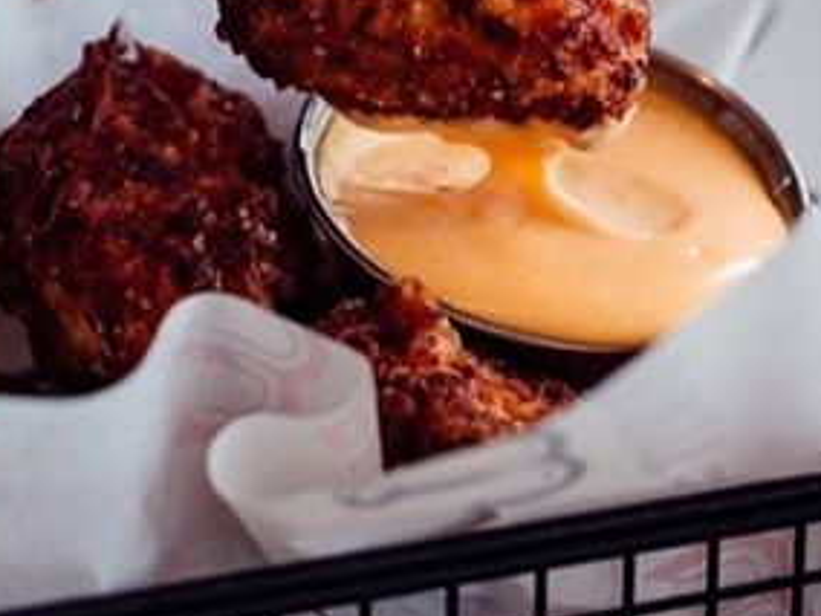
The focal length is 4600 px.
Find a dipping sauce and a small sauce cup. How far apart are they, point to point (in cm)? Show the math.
Dipping sauce: at (568, 215), depth ≈ 52.7 cm
Small sauce cup: at (527, 339), depth ≈ 50.7 cm
Difference across the image ≈ 1.4 cm
Depth difference = 52.7 - 50.7 = 2.0 cm
Distance = sqrt(difference across the image^2 + depth difference^2) = sqrt(1.4^2 + 2.0^2) = 2.4 cm
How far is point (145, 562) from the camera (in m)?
0.472
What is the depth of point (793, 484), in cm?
47.9
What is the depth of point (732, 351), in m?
0.471
